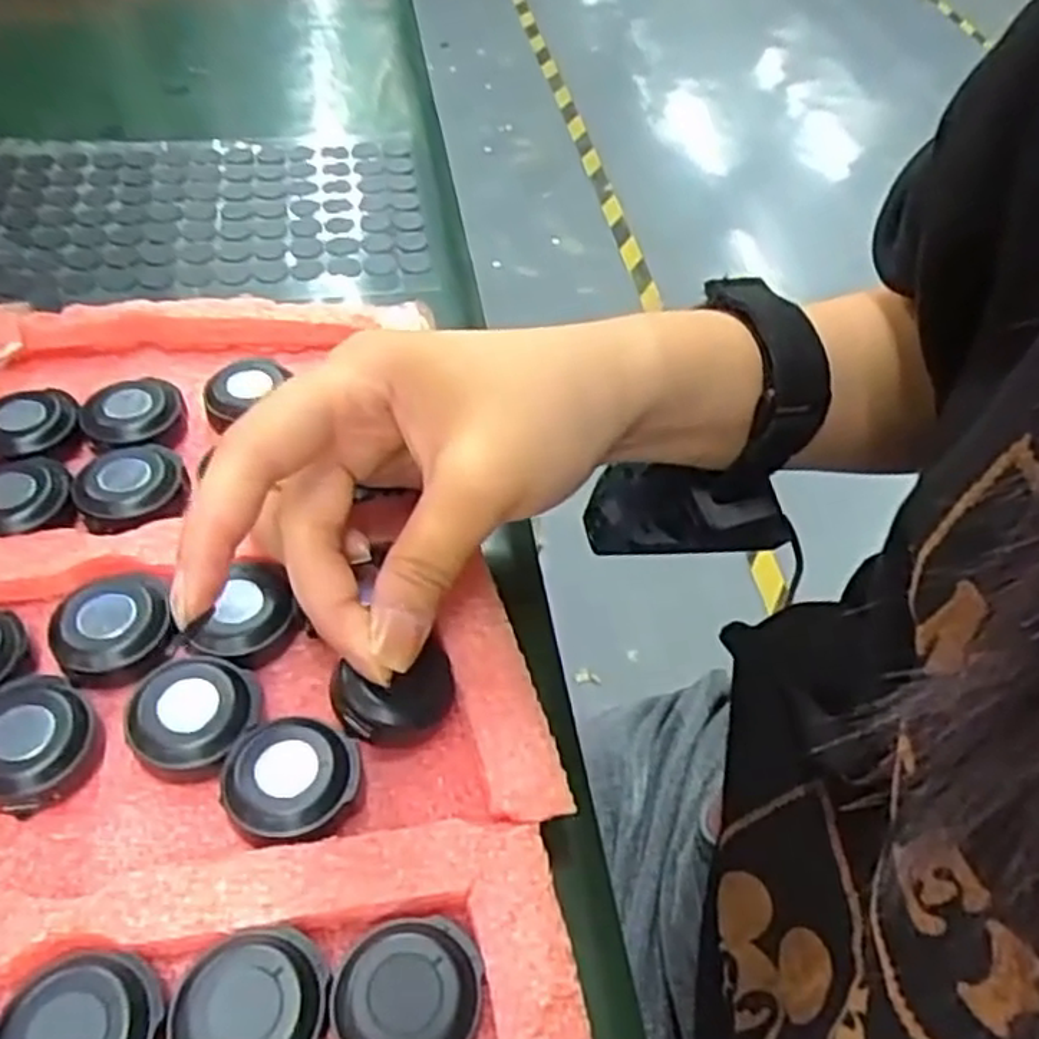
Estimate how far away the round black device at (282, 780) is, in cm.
20.4
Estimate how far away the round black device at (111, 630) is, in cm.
22.8
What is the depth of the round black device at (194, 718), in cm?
21.3
